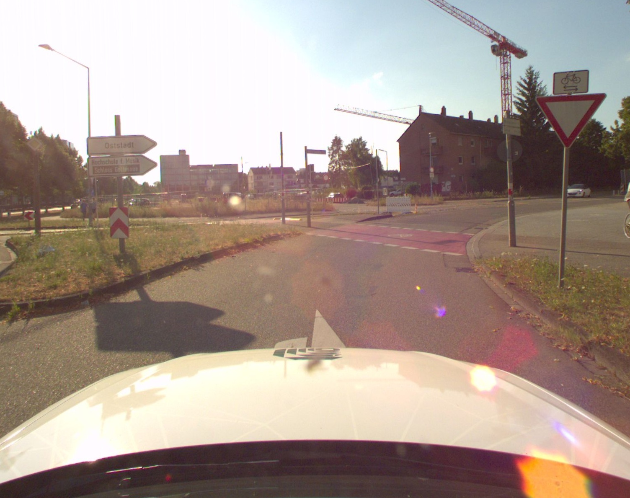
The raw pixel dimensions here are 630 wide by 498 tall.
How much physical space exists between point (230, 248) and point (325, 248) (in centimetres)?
253

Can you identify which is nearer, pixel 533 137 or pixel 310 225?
pixel 310 225

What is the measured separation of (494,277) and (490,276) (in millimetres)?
160

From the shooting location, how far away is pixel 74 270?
740 cm

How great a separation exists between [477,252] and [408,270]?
1921 mm

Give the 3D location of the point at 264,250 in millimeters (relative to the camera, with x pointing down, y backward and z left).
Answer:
(-3, -10985, 1370)

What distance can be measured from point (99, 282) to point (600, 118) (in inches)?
3499

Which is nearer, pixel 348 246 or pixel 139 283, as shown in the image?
pixel 139 283

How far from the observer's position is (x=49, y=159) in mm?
60007

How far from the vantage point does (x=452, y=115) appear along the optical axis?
213ft

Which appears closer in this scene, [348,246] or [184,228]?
[348,246]

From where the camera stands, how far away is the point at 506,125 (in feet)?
33.6

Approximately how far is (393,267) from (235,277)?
3.09 meters

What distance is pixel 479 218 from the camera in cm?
1941

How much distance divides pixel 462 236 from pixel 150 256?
910cm

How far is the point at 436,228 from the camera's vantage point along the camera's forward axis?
1600cm

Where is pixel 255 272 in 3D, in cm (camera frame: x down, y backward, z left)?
(42, -794, 116)

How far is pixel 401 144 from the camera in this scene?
212 feet

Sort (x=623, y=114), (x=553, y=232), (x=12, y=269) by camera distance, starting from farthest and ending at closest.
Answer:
(x=623, y=114) → (x=553, y=232) → (x=12, y=269)

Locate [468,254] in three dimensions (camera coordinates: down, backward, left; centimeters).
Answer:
(7, -963, -353)

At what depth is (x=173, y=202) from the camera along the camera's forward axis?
1278 inches

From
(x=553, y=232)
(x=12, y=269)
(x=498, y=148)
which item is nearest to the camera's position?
(x=12, y=269)

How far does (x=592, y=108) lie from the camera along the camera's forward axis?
18.0 ft
